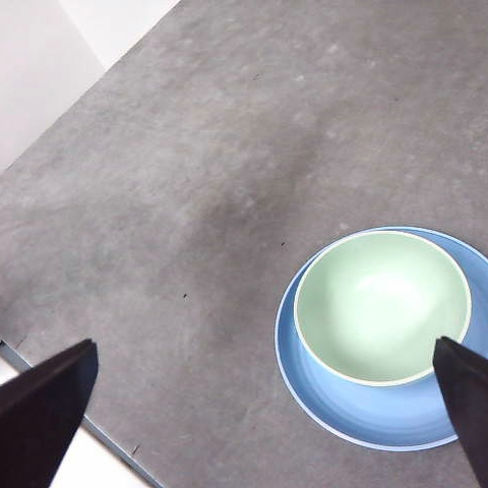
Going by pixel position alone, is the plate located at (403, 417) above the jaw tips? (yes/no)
no
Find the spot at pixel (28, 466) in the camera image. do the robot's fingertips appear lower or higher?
higher
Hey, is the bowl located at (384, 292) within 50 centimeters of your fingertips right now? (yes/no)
yes
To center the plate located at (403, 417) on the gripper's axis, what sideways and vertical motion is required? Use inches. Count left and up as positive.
[-4.2, -7.3]
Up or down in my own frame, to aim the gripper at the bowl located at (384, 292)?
down
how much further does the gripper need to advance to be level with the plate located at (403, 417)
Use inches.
7.1
